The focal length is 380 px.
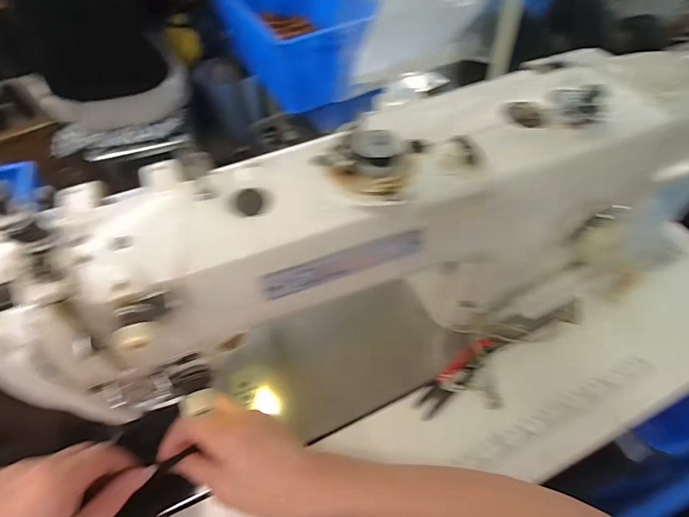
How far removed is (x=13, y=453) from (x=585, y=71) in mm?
523

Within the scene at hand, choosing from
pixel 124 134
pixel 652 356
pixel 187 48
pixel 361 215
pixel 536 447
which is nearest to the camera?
pixel 361 215

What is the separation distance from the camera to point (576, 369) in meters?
0.386

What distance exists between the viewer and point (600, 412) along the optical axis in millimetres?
351

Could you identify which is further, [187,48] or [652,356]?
[187,48]

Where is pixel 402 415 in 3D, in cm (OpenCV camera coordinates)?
(5.3, 14.4, 34.0)

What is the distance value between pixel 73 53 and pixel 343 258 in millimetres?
1202

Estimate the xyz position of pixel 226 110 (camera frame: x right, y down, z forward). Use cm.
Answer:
(-51.0, -63.4, 168.8)

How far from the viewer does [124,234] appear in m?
0.211

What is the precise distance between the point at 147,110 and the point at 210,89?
55.2 centimetres

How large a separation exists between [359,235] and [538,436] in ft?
0.895

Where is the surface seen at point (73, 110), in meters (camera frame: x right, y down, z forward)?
(-0.743, -0.403, 1.081)

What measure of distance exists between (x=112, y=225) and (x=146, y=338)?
7.1 cm

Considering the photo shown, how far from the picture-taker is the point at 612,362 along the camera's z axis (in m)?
0.385

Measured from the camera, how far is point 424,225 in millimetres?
242

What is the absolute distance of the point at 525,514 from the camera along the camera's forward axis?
266 millimetres

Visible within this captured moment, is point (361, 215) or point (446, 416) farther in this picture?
point (446, 416)

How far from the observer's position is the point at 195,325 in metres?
0.223

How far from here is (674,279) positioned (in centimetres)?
42.3

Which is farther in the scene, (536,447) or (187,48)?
(187,48)

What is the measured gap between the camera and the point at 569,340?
399 millimetres

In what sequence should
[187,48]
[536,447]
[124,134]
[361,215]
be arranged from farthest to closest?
[187,48] > [124,134] > [536,447] > [361,215]

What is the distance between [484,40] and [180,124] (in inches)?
35.71
